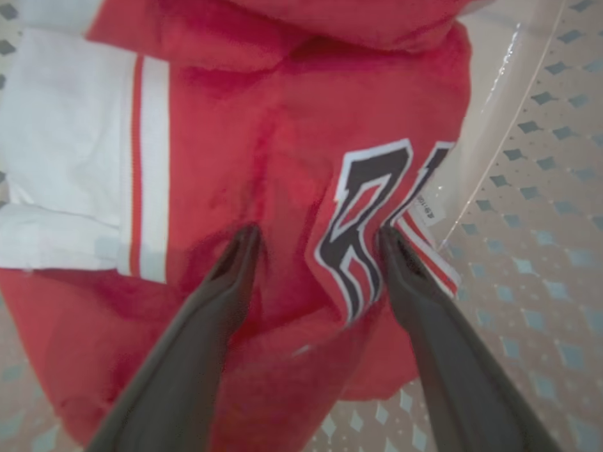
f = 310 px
[request] Work out how far the point at <14, 345> is from the camera's viewpoint. (Unit: mm)
[reply] 120 millimeters
[request] Work out how far the point at <1, 380> is from the camera's viewpoint. (Unit: mm)
[reply] 110 millimeters
[request] Work out how far the point at <496, 64> is from the camera's viewpoint. (Unit: mm)
[reply] 120 millimeters
[request] Work out how far the point at <6, 32> is from the camera's viewpoint. (Unit: mm)
[reply] 121 millimeters
[request] Work out how far the point at <538, 17> is from the camera's viewpoint. (Unit: mm)
[reply] 106 millimeters
[request] Q: distance between the point at <14, 345> and the point at <6, 32>? (Unit: mm)
[reply] 120 millimeters
